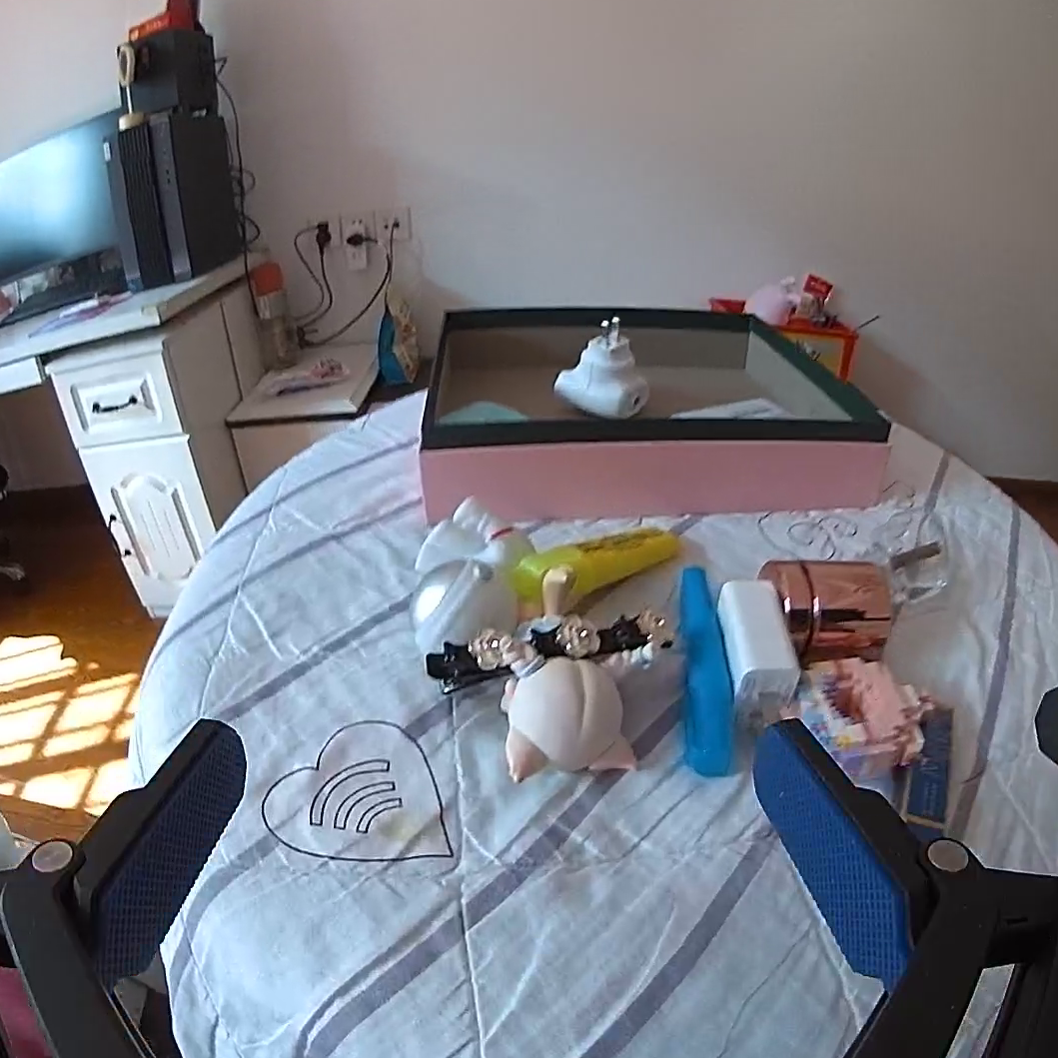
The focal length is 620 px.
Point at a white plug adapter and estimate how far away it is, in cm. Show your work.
Position in the image: (599, 380)
Endpoints: (581, 351), (645, 406)
Apparent size = sqrt((645 - 581)^2 + (406 - 351)^2) = 84 px
Actual size ≈ 6.0 cm
Depth = focal length * actual size / apparent size = 620 * 6.0 / 84 = 44.3 cm
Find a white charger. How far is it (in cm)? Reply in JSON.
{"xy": [755, 641], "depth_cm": 21.0}
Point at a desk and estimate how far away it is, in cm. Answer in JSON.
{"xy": [36, 346], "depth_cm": 92.1}
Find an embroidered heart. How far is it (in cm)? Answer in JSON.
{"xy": [357, 792], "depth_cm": 20.2}
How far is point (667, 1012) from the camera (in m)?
0.13
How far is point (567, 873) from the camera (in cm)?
17.4
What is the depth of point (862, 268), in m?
1.30
